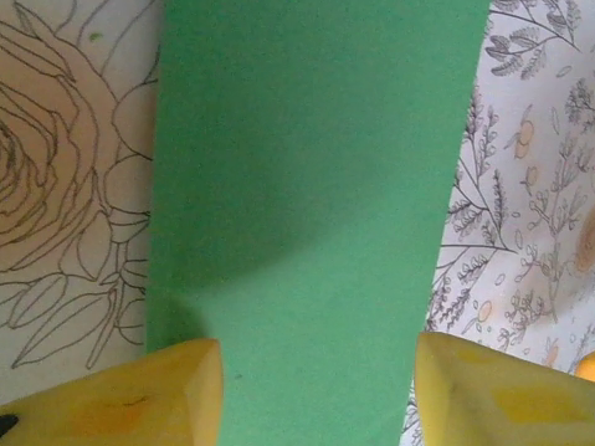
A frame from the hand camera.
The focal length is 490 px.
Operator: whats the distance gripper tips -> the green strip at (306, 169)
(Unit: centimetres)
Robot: 4.0cm
